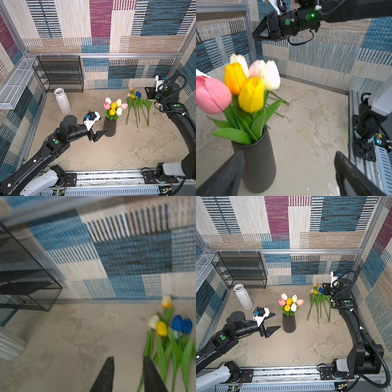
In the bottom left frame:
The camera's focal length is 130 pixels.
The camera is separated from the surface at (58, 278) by 26.2 inches.
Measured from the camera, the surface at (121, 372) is 14.9 inches away.
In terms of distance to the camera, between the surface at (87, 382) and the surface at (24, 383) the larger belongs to the surface at (24, 383).
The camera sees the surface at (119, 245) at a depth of 16.3 inches.
